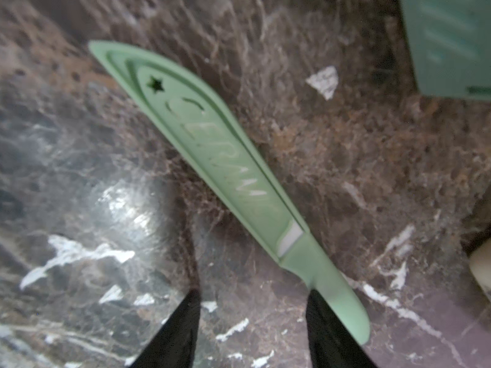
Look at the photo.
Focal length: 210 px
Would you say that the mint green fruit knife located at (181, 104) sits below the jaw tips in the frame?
No
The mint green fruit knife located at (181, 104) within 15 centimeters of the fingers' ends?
Yes
